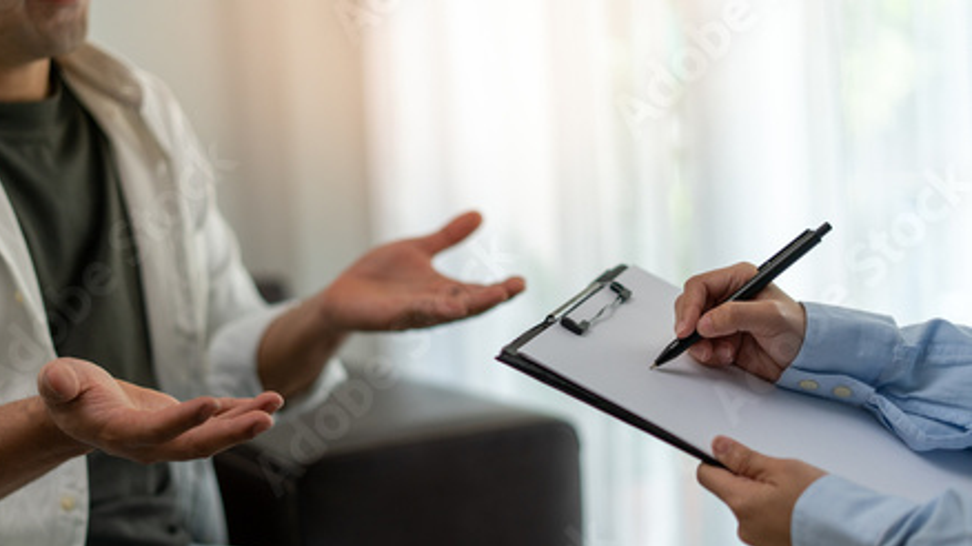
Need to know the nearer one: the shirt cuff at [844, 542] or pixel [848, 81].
The shirt cuff at [844, 542].
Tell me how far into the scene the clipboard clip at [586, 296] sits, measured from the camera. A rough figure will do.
Approximately 4 ft.
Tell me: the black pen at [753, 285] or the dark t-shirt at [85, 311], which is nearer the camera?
The black pen.
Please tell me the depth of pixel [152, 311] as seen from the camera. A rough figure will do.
Approximately 6 ft.
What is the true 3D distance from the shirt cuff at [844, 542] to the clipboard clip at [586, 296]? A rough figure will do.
Approximately 1 ft.
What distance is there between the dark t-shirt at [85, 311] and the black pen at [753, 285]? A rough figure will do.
Approximately 2 ft.
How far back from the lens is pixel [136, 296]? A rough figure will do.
Approximately 6 ft.
